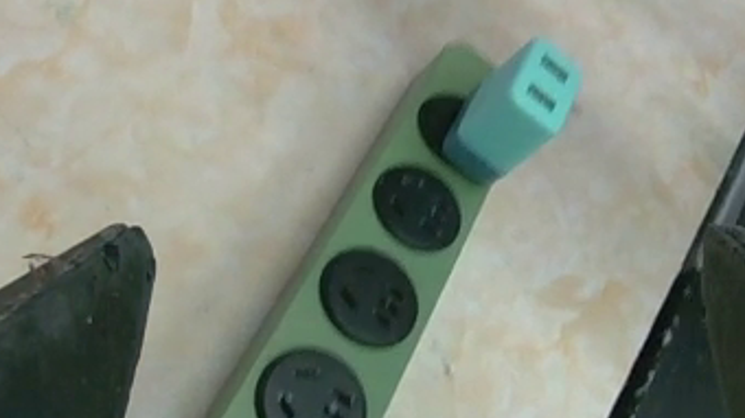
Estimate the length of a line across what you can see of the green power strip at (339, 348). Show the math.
Real size ~ 4.7 cm
Edge pixels: (275, 309), (396, 383)
Size in pixels = sqrt((396 - 275)**2 + (383 - 309)**2) = 142 px
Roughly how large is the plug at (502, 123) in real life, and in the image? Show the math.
Real size ~ 6.0 cm
Edge pixels: (458, 168), (568, 58)
Size in pixels = sqrt((568 - 458)**2 + (168 - 58)**2) = 156 px
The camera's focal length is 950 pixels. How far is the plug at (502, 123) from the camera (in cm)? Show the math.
Distance = focal length * real size / size in pixels = 950 * 6.0 / 156 = 36.5 cm
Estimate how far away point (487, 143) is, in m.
0.358
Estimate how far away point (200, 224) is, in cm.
34.1
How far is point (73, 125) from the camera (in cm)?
33.7
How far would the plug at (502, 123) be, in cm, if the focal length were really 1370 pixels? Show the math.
Distance = focal length * real size / size in pixels = 1370 * 6.0 / 156 = 52.7 cm
